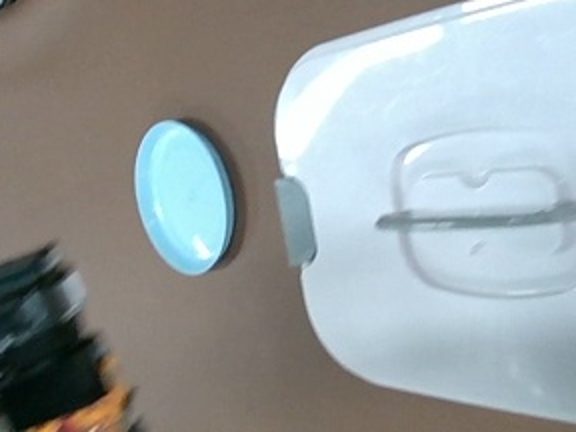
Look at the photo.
**What is the direct line distance between the spot at pixel [455, 155] and the spot at pixel [163, 383] (m)? Number only.**
0.724

**distance from the spot at pixel [225, 35] to the spot at pixel [423, 217] (m)? Number only.**
0.417

**Estimate the real-world distance between the spot at pixel [39, 161] and the spot at pixel [541, 233]. [m] Number only.**
0.966

**Can you tell how far the spot at pixel [455, 155] is from the camera (m)? Number only.**
0.457

